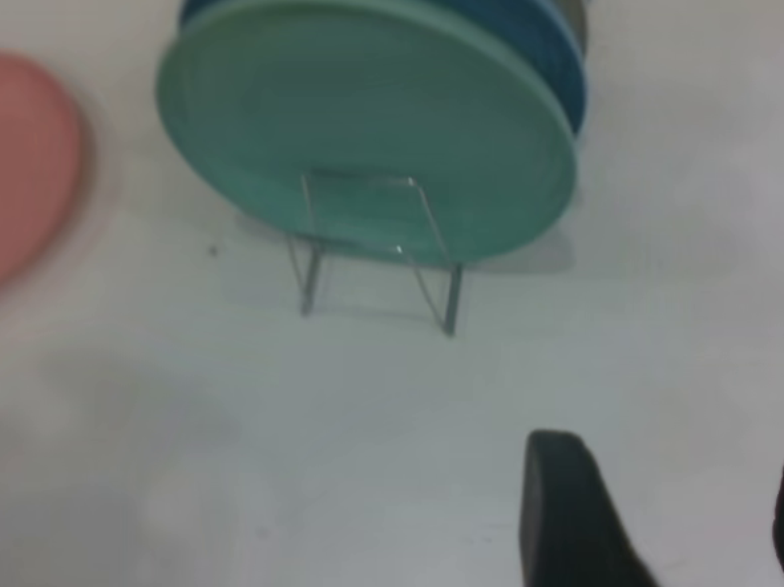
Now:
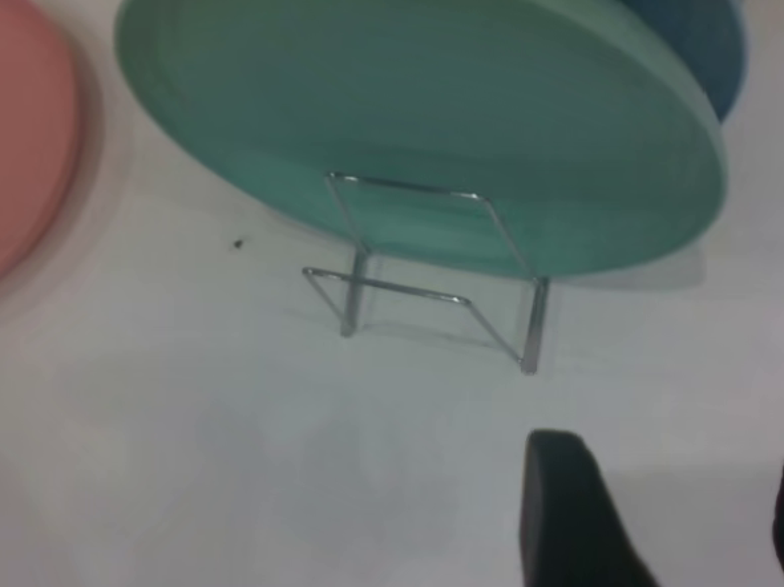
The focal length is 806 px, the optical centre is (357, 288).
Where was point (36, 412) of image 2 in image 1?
[40, 391]
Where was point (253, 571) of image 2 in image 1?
[233, 503]
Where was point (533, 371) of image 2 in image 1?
[452, 335]
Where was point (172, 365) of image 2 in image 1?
[160, 347]
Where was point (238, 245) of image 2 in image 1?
[214, 251]
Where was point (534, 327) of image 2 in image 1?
[452, 302]
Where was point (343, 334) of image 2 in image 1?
[303, 313]
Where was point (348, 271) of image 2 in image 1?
[308, 264]
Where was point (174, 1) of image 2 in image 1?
[206, 37]
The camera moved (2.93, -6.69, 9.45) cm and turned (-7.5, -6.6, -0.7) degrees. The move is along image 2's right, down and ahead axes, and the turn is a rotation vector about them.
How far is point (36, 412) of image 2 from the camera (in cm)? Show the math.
Same point in image 1: (40, 391)
Lens distortion: small
Without the rotation = (40, 391) rotated by (7.5, 6.6, 0.7) degrees = (145, 280)
Shift in y = 280 - 412 = -132 px
Pixels from centre = 280 - 288 = -8 px
Depth = (focal length * move down - pixels from centre * move ahead) / shift = (806 * (-6.69) - (-8) * 9.45) / (-132) = (-5392.14 - (-75.6)) / (-132) = -5316.54 / (-132) = 40.3 cm
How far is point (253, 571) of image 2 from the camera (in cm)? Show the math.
Same point in image 1: (233, 503)
Lens distortion: small
Without the rotation = (233, 503) rotated by (7.5, 6.6, 0.7) degrees = (327, 390)
Shift in y = 390 - 571 = -181 px
Pixels from centre = 390 - 288 = 102 px
Depth = (focal length * move down - pixels from centre * move ahead) / shift = (806 * (-6.69) - 102 * 9.45) / (-181) = (-5392.14 - 963.9) / (-181) = -6356.04 / (-181) = 35.1 cm
